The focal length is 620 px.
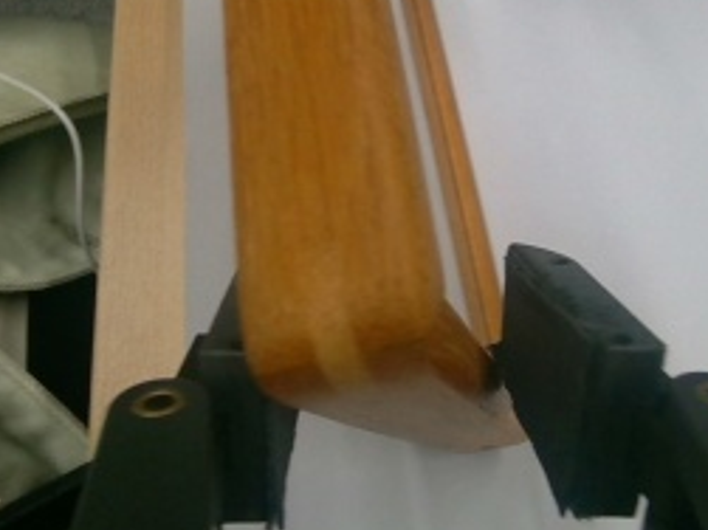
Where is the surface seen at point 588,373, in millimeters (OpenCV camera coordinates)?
(28, 13, 73)

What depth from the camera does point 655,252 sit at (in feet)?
0.657

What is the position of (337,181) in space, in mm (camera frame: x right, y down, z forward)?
(-2, -8, 61)

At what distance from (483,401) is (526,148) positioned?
140mm

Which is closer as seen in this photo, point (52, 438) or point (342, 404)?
point (342, 404)

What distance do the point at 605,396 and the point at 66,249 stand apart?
22.9 cm

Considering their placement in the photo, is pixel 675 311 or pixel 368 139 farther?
pixel 675 311

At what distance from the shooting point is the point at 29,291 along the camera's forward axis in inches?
9.21

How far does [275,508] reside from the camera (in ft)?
0.257

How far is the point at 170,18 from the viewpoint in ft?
0.748

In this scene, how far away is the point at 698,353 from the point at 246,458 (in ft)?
0.538

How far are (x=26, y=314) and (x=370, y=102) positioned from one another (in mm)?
213

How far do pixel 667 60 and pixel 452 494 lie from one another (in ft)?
0.588

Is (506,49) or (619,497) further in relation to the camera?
(506,49)

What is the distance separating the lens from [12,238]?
0.772 feet

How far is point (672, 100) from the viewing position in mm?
224

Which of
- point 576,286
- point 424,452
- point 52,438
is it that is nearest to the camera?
point 576,286

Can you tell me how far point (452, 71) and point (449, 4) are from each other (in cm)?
3.3

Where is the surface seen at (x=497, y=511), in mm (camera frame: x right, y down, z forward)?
(39, 67, 168)

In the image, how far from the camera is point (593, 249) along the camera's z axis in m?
0.199

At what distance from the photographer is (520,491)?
17.1 cm

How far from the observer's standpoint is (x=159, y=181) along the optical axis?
209 mm

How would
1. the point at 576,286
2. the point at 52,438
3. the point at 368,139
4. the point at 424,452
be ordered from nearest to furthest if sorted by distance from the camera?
the point at 368,139, the point at 576,286, the point at 424,452, the point at 52,438
